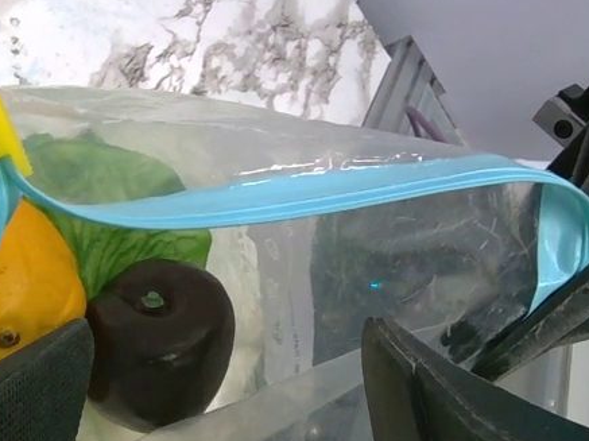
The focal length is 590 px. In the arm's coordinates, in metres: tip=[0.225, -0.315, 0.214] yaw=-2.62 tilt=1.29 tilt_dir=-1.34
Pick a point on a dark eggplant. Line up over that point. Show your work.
Dark eggplant: pixel (158, 332)
Where the gripper would land: (160, 342)
Error right in the image ≈ 0.000 m
Error up in the image ≈ 0.002 m
Image right, in the arm's axes = (cos(yaw), sin(yaw)) = (cos(-2.62), sin(-2.62)) = (-0.867, -0.498)
Image up, in the arm's axes = (-sin(yaw), cos(yaw)) = (0.498, -0.867)
Move = error right * image right + error up * image up = 0.000 * (-0.867, -0.498) + 0.002 * (0.498, -0.867) = (0.001, -0.002) m
New position = tip + move = (0.225, -0.315) + (0.001, -0.002) = (0.226, -0.317) m
Distance to move = sqrt(0.001^2 + (-0.002)^2) = 0.002 m
Lined up before the move (within 0.02 m)? 0.002 < 0.02, so yes
